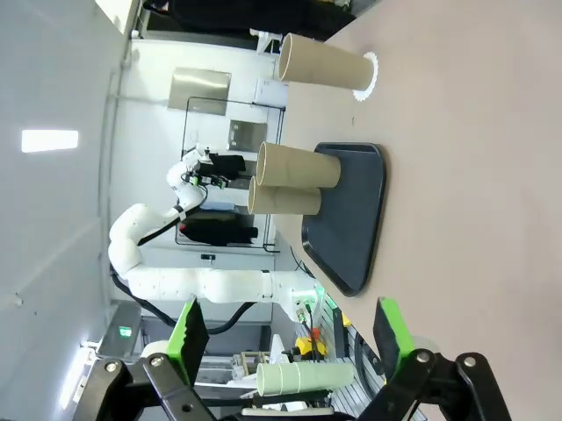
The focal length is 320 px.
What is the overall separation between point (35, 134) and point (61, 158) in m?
0.545

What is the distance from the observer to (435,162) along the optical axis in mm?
359

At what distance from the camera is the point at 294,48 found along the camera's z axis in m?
0.459

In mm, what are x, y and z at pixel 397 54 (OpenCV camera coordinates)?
(175, -260, 440)

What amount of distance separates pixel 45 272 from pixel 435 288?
2.943 meters

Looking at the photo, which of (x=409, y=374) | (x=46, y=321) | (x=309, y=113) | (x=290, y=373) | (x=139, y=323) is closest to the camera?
(x=409, y=374)

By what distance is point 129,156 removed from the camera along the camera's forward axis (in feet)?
12.437

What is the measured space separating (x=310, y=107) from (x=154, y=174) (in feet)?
11.723

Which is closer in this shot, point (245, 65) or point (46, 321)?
point (46, 321)

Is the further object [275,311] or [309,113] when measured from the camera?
[275,311]

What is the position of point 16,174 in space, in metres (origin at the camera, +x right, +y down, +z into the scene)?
(-1.906, -0.312, 1.653)

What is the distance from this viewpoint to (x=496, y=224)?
0.864ft

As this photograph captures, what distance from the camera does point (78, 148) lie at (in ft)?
8.961

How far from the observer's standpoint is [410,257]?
39.8 cm

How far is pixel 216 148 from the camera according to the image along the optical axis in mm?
4068

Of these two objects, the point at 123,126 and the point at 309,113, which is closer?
the point at 309,113

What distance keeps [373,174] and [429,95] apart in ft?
0.541

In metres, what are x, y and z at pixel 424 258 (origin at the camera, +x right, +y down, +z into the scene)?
(0.172, 0.050, 0.371)

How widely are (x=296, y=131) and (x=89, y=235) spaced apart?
3312 millimetres

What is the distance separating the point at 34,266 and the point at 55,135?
44.47 inches

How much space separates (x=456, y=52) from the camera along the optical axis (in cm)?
31.3

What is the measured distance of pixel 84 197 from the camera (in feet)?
10.039

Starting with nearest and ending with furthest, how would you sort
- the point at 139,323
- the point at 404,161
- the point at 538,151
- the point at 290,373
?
the point at 538,151 < the point at 404,161 < the point at 290,373 < the point at 139,323
